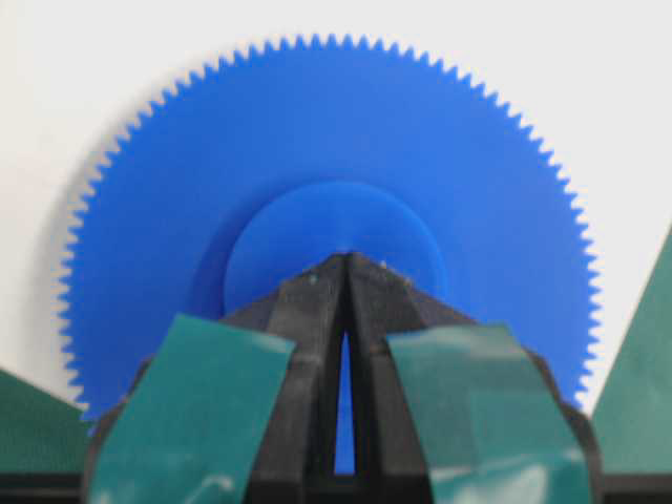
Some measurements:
Query: Nearer to camera: the point at <517, 134>, or the point at <293, 294>?
Result: the point at <293, 294>
Query: So is the point at <236, 276> further from the camera than 30 centimetres, would you say?
Result: no
Query: distance camera the point at <442, 24>
Report lengths in centimetres. Round it. Spell it out.
Result: twenty centimetres
Query: How far is the point at <97, 120> from me, looking through this camera? Report lengths in centimetres. Round it. Spell it out.
Result: twenty centimetres
Query: is the point at <641, 170> closer than 30 centimetres to the camera
Result: yes
